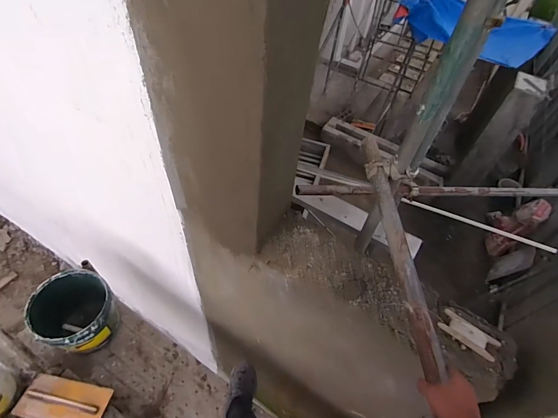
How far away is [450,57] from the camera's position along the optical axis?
0.691 metres

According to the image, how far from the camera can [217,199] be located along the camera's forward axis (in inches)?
35.30

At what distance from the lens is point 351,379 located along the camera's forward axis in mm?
1225

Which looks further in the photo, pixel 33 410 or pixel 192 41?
pixel 33 410

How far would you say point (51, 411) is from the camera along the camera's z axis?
1252 mm

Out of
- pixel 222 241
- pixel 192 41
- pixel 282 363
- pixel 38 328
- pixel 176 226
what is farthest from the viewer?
pixel 282 363

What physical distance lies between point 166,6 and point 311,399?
6.064 ft

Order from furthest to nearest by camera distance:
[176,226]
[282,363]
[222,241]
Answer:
1. [282,363]
2. [176,226]
3. [222,241]

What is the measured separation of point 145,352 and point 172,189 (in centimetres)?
94.2

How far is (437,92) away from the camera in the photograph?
2.442 feet

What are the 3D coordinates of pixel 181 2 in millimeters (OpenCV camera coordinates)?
(-166, -354, 558)

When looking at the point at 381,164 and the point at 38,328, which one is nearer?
the point at 381,164

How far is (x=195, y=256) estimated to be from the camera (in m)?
1.256

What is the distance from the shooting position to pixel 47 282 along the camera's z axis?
1391 mm

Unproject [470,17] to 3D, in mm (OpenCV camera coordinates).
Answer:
(381, -382, 639)

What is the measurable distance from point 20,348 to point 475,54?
220.7cm

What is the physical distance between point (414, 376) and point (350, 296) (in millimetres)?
273

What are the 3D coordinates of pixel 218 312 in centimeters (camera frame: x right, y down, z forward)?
(-30.2, 51.6, 161.2)

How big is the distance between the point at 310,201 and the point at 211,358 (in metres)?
1.640

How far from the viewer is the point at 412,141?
866 millimetres

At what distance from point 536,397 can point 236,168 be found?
2.973ft

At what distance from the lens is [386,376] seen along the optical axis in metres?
1.001

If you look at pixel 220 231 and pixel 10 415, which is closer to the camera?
pixel 220 231
